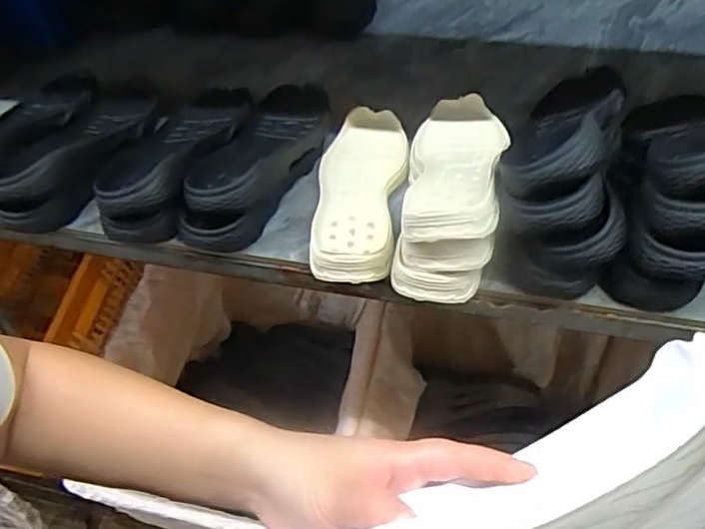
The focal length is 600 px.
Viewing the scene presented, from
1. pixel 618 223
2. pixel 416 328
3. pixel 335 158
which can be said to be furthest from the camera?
pixel 416 328

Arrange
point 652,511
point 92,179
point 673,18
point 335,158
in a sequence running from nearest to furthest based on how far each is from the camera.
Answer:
point 652,511 → point 92,179 → point 335,158 → point 673,18

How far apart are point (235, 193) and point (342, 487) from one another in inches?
14.85

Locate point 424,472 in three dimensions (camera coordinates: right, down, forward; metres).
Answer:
(0.039, 0.112, 0.322)

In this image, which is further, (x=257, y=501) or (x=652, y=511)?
(x=257, y=501)

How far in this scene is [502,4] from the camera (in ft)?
3.55

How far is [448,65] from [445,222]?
0.53 metres

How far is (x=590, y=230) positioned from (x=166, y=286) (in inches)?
34.71

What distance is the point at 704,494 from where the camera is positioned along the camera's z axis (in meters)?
0.22

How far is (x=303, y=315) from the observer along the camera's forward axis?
1.45m

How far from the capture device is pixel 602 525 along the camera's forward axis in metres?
0.23

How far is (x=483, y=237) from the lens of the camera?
0.53 m

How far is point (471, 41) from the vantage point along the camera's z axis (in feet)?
3.28

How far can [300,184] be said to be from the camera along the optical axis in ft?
2.43

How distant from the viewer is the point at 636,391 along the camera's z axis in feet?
1.10

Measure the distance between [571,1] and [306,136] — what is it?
61.4 centimetres

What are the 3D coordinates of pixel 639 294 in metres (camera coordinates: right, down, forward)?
(0.270, 0.029, 0.564)

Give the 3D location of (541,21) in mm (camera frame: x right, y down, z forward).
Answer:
(319, -410, 1009)

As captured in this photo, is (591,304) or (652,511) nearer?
(652,511)

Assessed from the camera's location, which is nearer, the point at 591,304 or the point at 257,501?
the point at 257,501

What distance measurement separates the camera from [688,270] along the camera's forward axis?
507mm

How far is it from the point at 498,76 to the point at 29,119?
2.255 feet

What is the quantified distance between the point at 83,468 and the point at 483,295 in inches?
15.47
